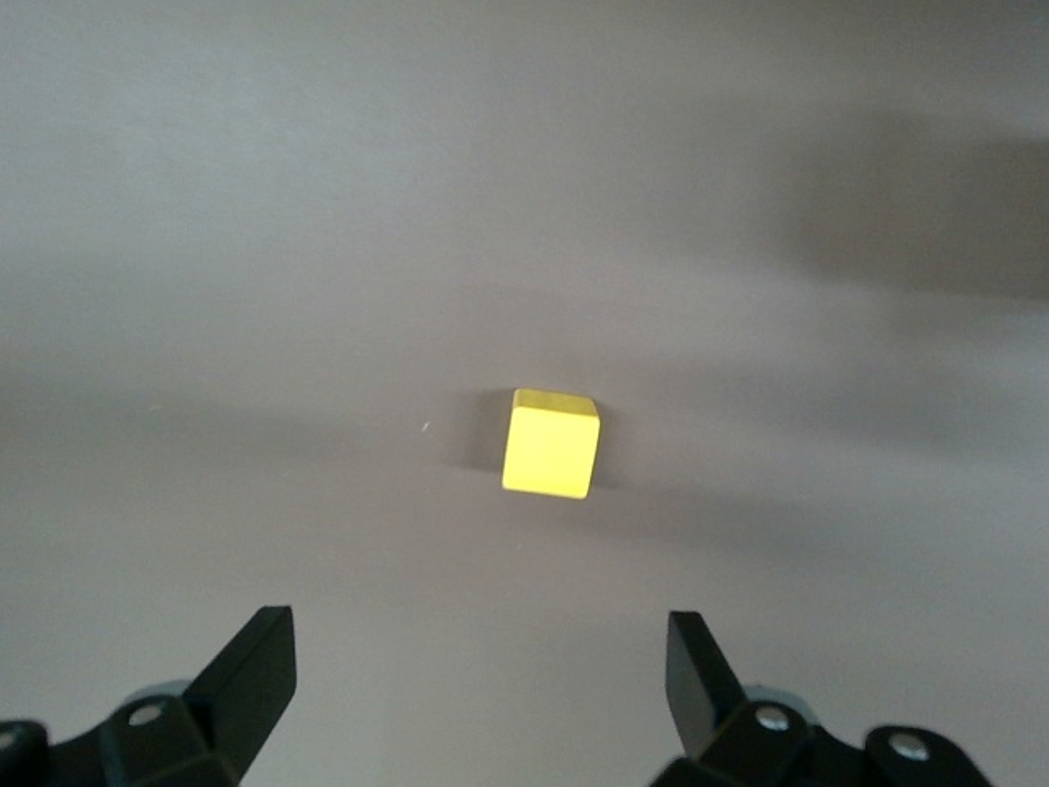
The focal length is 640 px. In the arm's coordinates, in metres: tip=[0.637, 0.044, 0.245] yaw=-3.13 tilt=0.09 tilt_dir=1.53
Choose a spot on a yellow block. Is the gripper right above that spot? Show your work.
Yellow block: at (551, 443)
Spot straight below the gripper: (507, 431)
Offset right in the image ≈ 0.025 m
Offset up in the image ≈ -0.007 m
Image right, in the arm's axes = (cos(yaw), sin(yaw)) = (cos(-3.13), sin(-3.13)) = (-1.000, -0.012)
Image up, in the arm's axes = (-sin(yaw), cos(yaw)) = (0.012, -1.000)
Move = offset right · image right + offset up · image up = 0.025 · (-1.000, -0.012) + (-0.007) · (0.012, -1.000) = (-0.025, 0.007) m
Target = tip + move = (0.637, 0.044) + (-0.025, 0.007) = (0.612, 0.051) m
Length of the move = √((-0.025)² + 0.007²) = 0.026 m
Lined up (within 0.02 m)? 0.026 ≥ 0.02, so no
